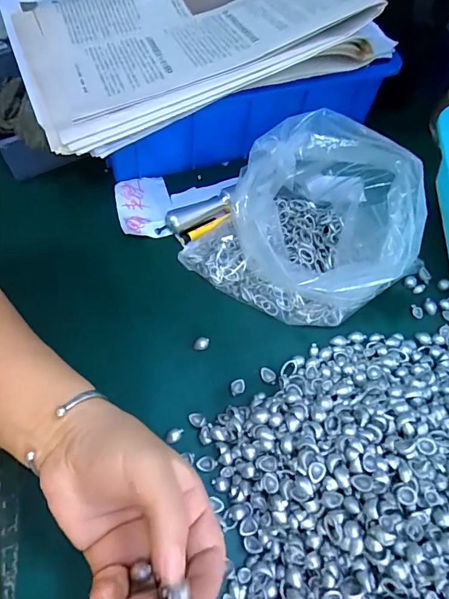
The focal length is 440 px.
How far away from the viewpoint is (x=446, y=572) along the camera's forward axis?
10.10 inches

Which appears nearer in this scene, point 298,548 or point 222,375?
point 298,548

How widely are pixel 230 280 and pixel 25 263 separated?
0.174m

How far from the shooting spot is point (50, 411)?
240mm

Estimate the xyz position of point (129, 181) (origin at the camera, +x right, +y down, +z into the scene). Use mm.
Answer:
(-95, -116, 419)

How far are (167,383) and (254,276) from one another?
0.372ft

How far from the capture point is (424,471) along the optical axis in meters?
0.274

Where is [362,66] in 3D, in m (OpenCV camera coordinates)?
(0.118, -0.203, 0.391)

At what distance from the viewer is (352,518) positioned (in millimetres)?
266

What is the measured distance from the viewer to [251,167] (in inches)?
14.04

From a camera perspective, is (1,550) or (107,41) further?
(107,41)

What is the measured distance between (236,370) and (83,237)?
18.0 centimetres

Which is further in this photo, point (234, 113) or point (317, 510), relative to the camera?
point (234, 113)

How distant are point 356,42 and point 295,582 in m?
0.389

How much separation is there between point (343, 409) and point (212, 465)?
9.6cm

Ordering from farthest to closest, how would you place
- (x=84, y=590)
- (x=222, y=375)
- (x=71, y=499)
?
(x=222, y=375) > (x=84, y=590) > (x=71, y=499)

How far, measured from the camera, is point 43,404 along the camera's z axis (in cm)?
24.0

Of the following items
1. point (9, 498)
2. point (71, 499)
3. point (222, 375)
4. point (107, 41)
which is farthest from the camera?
point (107, 41)

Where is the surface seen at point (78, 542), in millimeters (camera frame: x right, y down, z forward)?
(-80, 132, 232)

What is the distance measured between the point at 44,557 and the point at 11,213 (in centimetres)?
28.8

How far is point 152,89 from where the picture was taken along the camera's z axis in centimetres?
34.0

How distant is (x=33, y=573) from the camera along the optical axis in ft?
0.849

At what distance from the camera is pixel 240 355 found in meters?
0.346
